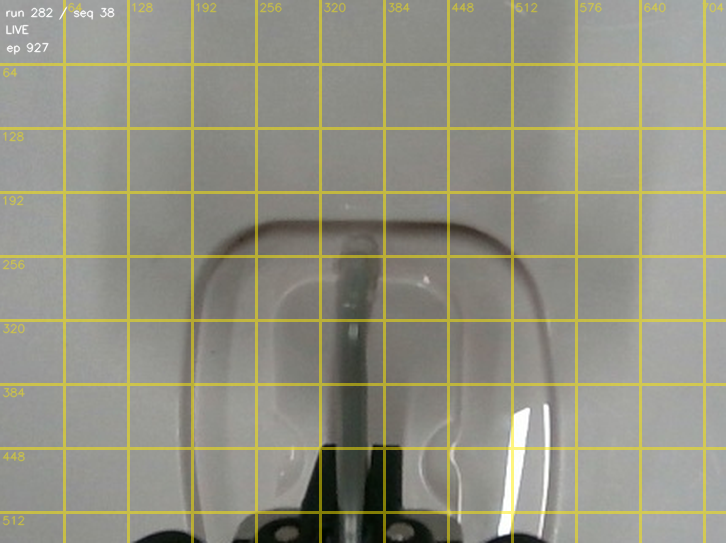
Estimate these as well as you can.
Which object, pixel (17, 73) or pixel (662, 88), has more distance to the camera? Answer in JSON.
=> {"value": "pixel (17, 73)"}
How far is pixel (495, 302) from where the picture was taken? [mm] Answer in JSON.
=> {"value_mm": 169}
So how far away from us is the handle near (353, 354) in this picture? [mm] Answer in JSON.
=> {"value_mm": 162}
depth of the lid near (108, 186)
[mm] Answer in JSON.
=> {"value_mm": 179}
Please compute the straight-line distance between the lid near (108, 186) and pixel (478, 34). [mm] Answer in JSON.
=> {"value_mm": 105}
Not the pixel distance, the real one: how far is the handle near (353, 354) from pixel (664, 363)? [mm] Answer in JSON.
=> {"value_mm": 79}
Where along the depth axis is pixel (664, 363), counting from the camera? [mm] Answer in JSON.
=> {"value_mm": 163}
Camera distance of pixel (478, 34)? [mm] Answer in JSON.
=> {"value_mm": 156}
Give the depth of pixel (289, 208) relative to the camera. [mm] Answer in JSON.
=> {"value_mm": 173}
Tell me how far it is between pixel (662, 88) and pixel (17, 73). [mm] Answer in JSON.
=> {"value_mm": 164}
